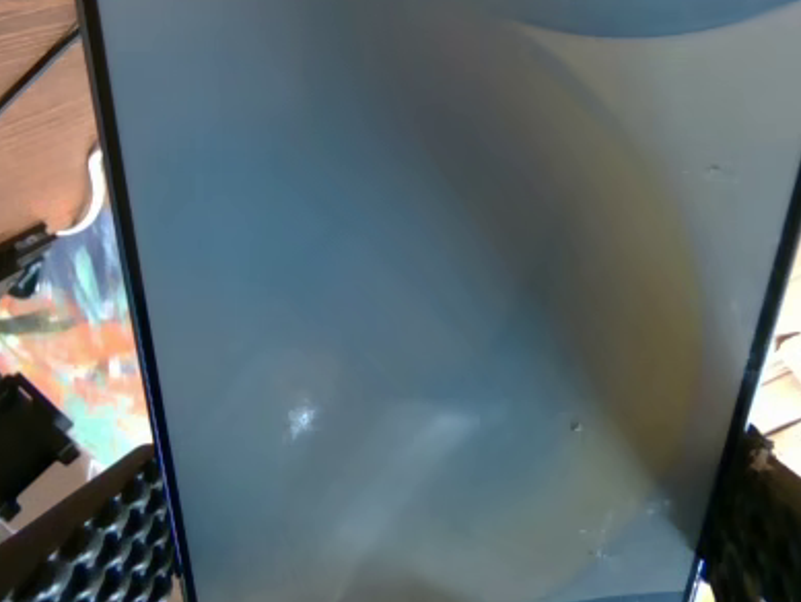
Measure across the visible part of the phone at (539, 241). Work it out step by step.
True size ≈ 7.3 cm
Endpoints: (120, 241), (795, 241)
Size in the image = 795 − 120 = 675 px
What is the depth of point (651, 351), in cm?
7.8
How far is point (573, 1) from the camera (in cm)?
6.3
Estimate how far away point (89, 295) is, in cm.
114.6
